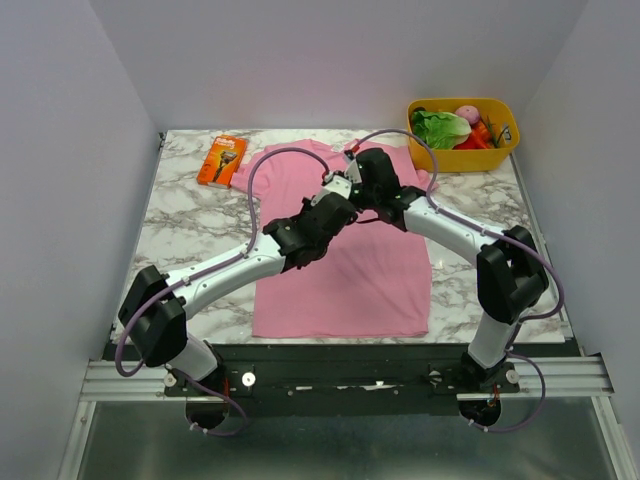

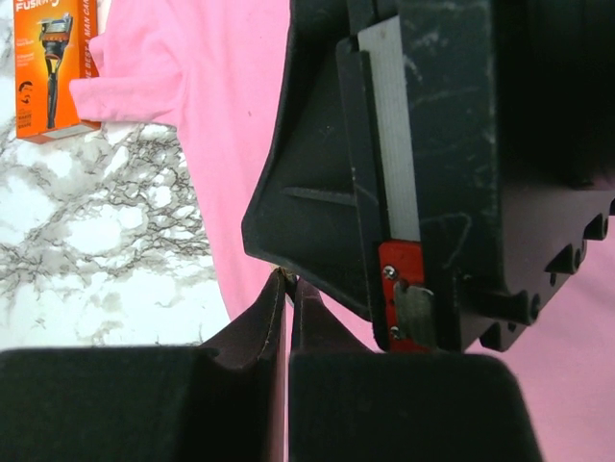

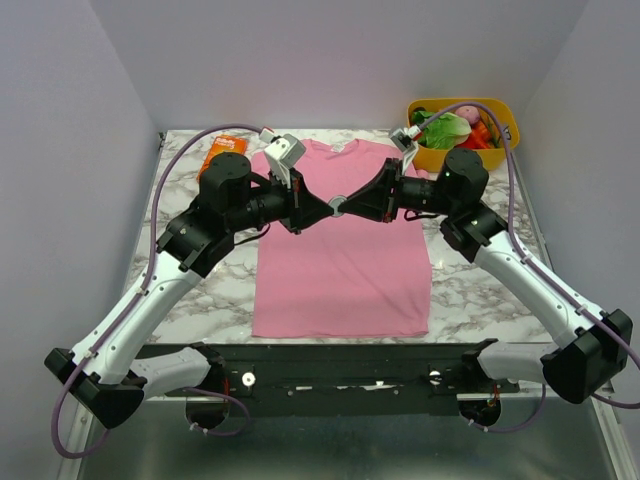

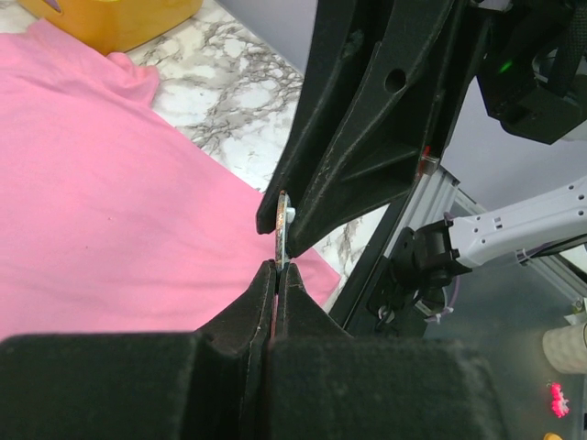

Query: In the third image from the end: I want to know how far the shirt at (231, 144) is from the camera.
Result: The depth is 13.7 in.
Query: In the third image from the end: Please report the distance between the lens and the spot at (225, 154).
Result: It's 13.8 in away.
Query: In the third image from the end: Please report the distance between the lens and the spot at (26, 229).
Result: The depth is 17.5 in.
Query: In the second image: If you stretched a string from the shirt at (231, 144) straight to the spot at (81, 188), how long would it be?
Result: About 7.7 in.
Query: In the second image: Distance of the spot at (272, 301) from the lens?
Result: I'd estimate 4.4 in.
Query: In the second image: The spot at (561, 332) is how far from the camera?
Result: Roughly 10.0 in from the viewpoint.
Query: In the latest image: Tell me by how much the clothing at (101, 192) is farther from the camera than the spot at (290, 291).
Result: It's 14.8 in deeper.
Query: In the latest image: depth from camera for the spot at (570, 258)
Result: It's 33.4 in away.
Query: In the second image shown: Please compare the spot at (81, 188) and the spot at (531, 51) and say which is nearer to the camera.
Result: The spot at (531, 51) is nearer.
